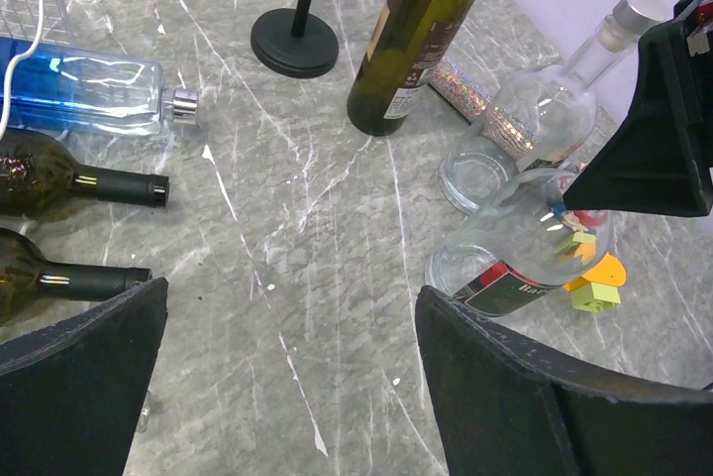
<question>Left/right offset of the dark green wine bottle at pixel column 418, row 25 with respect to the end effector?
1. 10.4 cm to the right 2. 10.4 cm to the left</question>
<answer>1. 10.4 cm to the right</answer>
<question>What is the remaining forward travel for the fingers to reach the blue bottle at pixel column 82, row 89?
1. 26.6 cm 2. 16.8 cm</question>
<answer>1. 26.6 cm</answer>
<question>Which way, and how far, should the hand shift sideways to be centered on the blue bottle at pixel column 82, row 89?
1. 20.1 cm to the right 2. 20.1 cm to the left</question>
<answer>2. 20.1 cm to the left</answer>
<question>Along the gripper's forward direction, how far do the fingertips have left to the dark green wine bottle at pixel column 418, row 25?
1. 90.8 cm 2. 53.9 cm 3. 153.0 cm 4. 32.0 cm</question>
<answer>4. 32.0 cm</answer>
